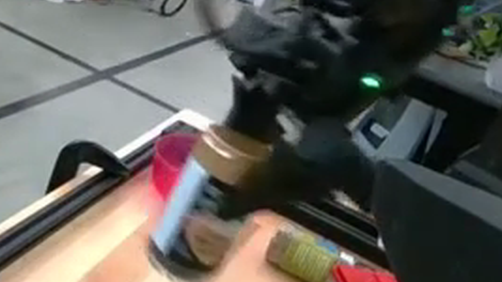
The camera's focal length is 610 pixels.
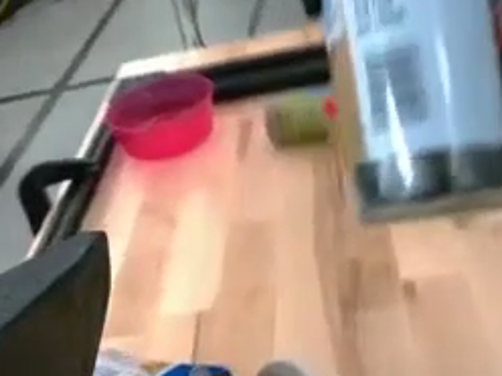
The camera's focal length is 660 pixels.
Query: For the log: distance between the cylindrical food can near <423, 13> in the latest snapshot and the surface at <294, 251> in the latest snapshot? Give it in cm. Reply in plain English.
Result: Somewhere around 34.6 cm.
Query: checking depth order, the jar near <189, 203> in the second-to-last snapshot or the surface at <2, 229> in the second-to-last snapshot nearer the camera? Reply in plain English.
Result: The jar near <189, 203> in the second-to-last snapshot, it seems.
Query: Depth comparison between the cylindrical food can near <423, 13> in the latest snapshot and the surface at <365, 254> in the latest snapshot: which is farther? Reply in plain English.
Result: The surface at <365, 254> in the latest snapshot.
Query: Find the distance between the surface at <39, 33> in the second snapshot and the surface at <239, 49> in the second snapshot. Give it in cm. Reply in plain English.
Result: My estimate is 334.2 cm.
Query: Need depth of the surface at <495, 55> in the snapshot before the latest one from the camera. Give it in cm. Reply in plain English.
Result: Somewhere near 122.7 cm.
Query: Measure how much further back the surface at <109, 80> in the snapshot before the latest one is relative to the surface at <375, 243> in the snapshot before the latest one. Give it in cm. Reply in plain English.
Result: Something like 234.8 cm.
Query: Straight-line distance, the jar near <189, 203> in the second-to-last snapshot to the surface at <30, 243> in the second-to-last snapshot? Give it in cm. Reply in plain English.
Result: Around 18.5 cm.
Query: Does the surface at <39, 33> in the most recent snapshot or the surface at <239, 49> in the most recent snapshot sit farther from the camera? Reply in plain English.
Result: the surface at <39, 33> in the most recent snapshot
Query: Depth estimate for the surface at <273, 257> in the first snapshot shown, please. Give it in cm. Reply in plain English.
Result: Approximately 66.9 cm.
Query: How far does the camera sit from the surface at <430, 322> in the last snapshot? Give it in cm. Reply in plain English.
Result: Roughly 41.9 cm from the viewpoint.
